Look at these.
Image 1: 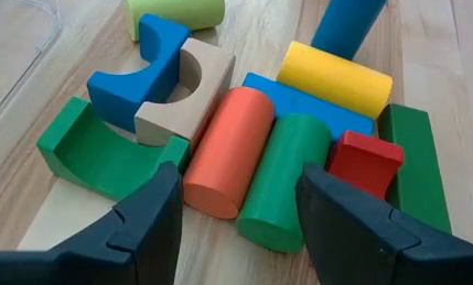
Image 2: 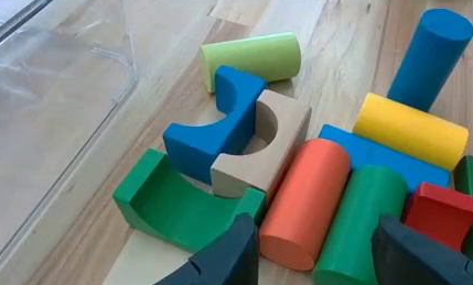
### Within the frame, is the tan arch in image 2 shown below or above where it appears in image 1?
Below

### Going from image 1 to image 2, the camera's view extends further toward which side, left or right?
Left

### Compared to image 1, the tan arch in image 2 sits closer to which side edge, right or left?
Right

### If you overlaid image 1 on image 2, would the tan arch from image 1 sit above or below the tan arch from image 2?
Above

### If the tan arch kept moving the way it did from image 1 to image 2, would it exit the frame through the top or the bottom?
The bottom

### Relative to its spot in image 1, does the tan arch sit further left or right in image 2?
Right

